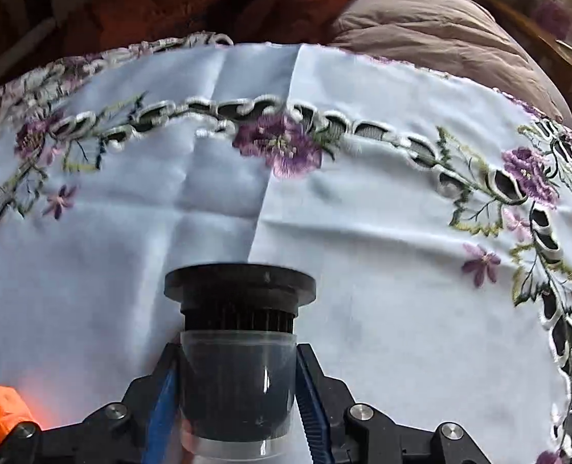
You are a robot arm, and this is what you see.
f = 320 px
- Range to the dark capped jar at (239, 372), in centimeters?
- 8.7 cm
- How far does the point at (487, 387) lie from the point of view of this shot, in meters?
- 0.124 m
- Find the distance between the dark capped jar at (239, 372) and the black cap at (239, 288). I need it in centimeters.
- 2.6 cm
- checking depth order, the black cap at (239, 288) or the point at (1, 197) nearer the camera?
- the black cap at (239, 288)
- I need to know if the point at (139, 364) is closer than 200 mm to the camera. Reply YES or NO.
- YES
